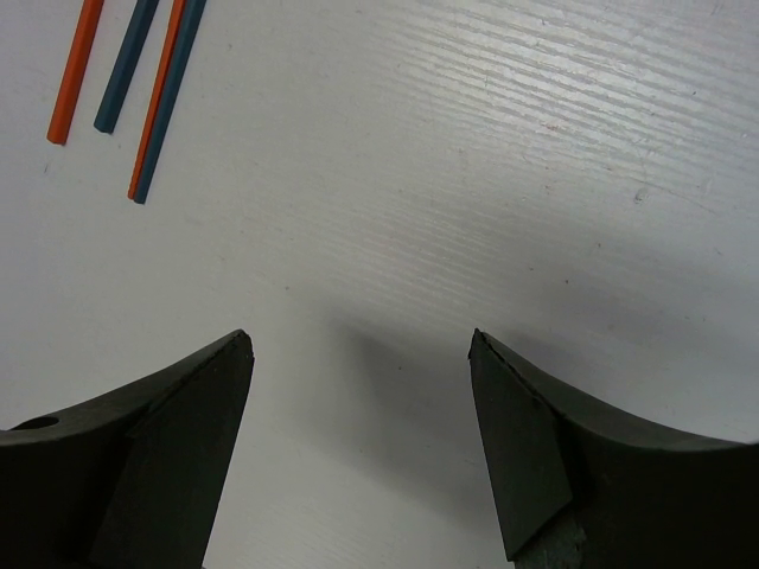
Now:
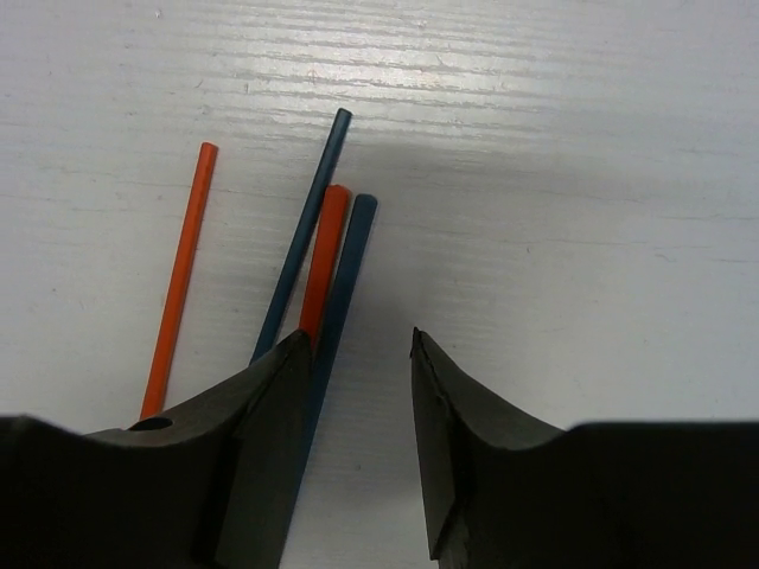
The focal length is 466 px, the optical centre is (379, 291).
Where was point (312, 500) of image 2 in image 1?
[193, 77]
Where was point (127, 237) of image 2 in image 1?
out of view
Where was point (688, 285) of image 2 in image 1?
out of view
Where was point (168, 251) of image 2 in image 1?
out of view
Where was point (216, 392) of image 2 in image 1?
on the gripper
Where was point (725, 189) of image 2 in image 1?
out of view
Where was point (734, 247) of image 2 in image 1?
out of view
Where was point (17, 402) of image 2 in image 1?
out of view
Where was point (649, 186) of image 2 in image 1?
out of view
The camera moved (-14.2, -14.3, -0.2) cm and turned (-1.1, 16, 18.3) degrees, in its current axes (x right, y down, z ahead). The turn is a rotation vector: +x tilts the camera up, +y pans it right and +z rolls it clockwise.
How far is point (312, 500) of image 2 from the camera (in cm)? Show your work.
In image 1: (193, 77)
Lens distortion: small
Without the rotation = (193, 77) rotated by (1.1, -16, -18.3) degrees = (-61, 130)
Shift in x = -61 - 312 = -373 px
Pixels from centre = -61 - 379 = -440 px
Depth = (focal length * move right - pixels from centre * move ahead) / shift = (466 * (-14.2) - (-440) * (-0.2)) / (-373) = (-6617.2 - 88) / (-373) = -6705.2 / (-373) = 18.0 cm
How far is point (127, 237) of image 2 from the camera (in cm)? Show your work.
In image 1: out of view, so can't triangulate
Depth by eye: about 14.8 cm
